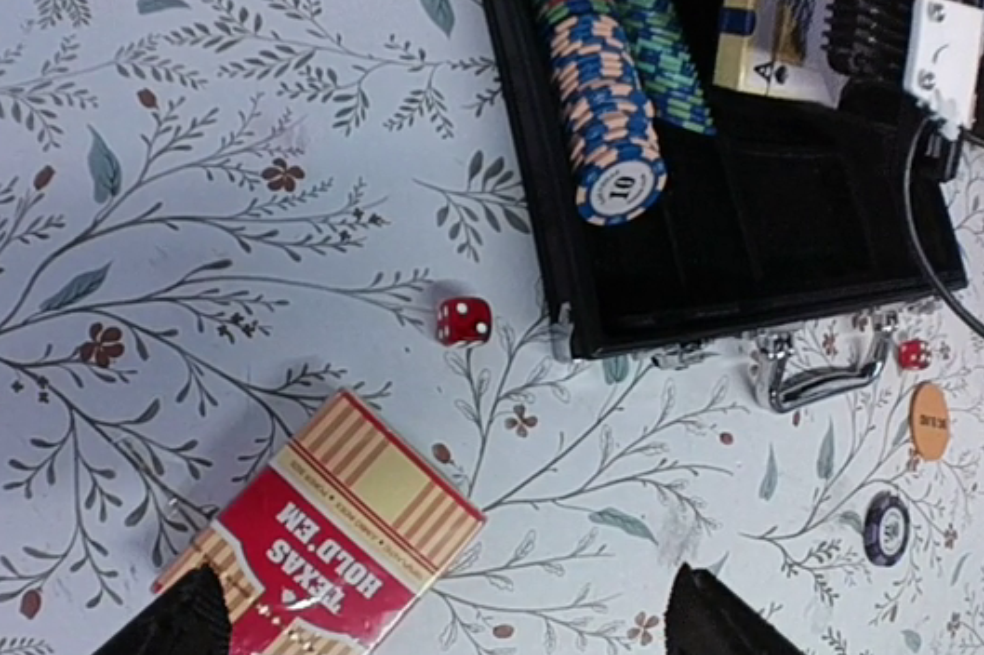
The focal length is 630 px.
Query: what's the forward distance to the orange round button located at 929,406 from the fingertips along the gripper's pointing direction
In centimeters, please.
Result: About 18.5 cm.
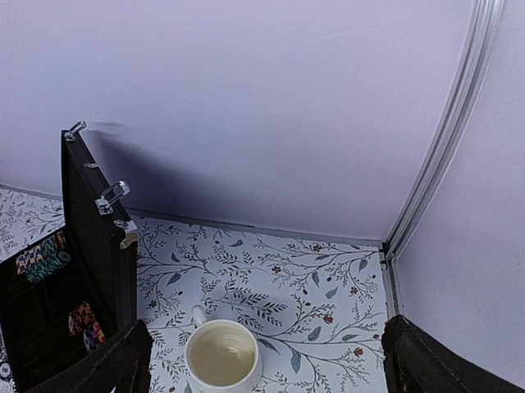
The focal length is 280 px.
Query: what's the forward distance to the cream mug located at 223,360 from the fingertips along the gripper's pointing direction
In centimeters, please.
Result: About 15.3 cm.
